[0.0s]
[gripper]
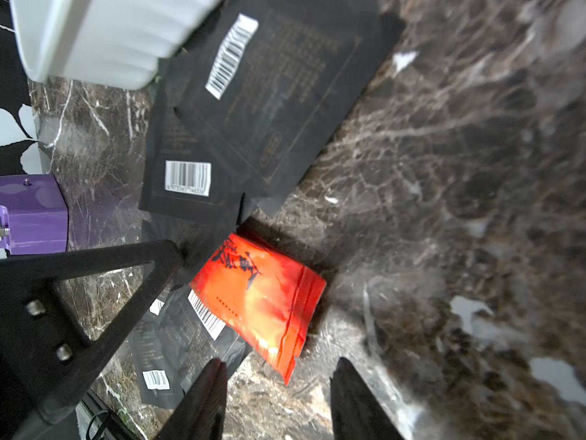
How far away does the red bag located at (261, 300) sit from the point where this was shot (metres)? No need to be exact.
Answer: 0.12
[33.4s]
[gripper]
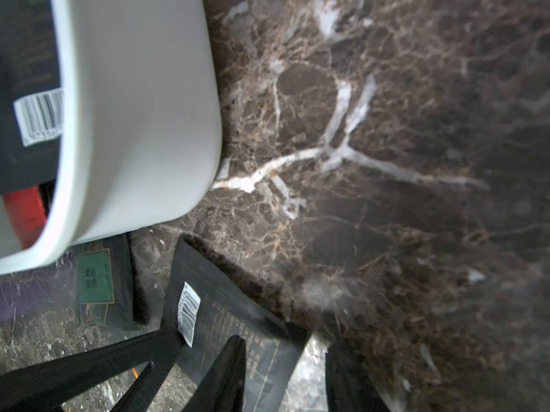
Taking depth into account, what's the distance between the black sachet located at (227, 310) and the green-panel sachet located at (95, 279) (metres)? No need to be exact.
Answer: 0.13
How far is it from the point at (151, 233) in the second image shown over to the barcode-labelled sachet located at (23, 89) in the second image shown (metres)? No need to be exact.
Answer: 0.08
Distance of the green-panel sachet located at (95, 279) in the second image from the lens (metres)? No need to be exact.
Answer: 0.18
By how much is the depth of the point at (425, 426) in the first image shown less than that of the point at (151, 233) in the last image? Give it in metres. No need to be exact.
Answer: 0.06
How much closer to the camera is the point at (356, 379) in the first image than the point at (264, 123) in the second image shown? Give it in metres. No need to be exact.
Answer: 0.03
